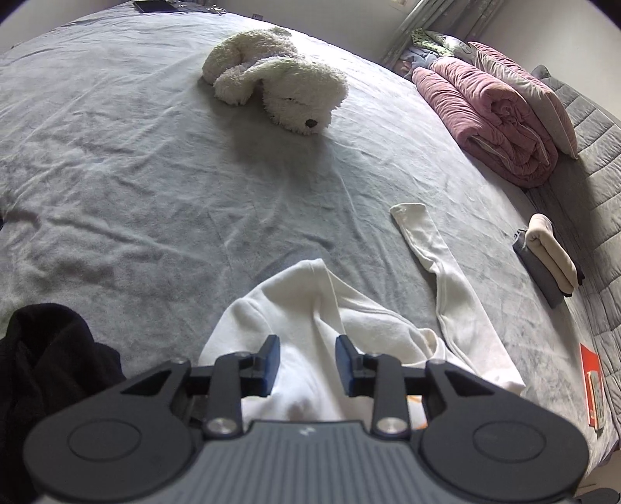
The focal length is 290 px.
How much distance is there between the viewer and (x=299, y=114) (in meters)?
0.375

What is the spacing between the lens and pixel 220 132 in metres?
0.328

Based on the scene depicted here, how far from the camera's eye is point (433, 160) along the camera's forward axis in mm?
578

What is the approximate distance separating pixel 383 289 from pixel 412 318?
44 millimetres

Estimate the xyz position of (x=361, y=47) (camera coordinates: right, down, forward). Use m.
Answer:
(0.424, -1.723, 1.693)

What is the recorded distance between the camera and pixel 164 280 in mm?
201

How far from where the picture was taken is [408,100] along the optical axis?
844 mm

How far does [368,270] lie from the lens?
293 millimetres

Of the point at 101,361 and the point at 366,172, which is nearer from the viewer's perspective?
the point at 101,361

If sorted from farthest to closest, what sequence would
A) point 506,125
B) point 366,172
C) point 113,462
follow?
point 506,125 > point 366,172 > point 113,462

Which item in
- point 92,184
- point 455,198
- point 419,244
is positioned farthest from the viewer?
point 455,198

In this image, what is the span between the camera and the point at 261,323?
18.8cm

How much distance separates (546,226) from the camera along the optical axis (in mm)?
511

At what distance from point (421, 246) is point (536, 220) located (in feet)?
1.426

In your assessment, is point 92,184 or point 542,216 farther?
point 542,216

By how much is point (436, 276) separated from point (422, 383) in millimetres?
279

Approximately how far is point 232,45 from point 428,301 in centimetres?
51.1

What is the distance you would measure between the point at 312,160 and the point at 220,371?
337 mm

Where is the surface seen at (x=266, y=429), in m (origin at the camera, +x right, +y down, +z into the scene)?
(-0.009, 0.035, 0.058)

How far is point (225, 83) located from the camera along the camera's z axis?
0.349m

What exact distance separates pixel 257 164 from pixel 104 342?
247mm

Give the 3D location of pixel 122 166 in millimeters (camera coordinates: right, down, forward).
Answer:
(-186, -107, 236)

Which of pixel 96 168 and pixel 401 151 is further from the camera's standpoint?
pixel 401 151
